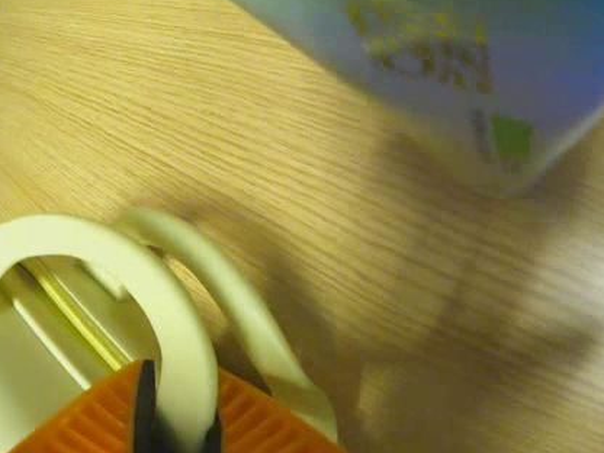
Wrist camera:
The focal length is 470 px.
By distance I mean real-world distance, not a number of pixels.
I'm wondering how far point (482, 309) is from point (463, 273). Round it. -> 2 centimeters.
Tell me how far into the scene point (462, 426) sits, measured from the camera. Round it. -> 20 centimeters.
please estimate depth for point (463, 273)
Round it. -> 20 centimeters.
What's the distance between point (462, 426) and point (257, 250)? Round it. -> 15 centimeters.
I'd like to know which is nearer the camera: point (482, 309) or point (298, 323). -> Point (482, 309).
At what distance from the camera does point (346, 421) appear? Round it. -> 22 centimeters.
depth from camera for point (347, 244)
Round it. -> 22 centimeters.
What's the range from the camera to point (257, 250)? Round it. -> 25 centimeters.
